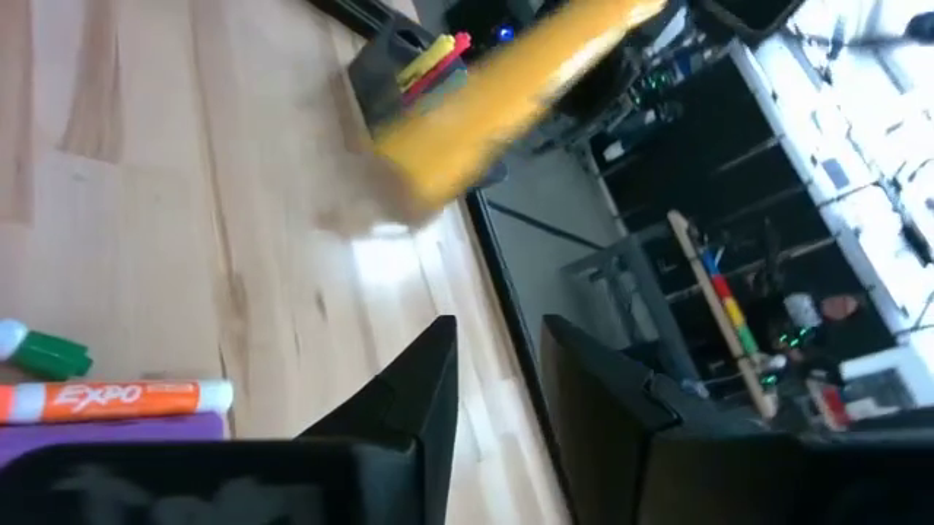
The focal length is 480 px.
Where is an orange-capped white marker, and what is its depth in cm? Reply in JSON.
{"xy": [34, 401], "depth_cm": 19.8}
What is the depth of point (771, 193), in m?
3.587
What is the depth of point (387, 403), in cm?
6.6
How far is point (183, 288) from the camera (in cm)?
28.4
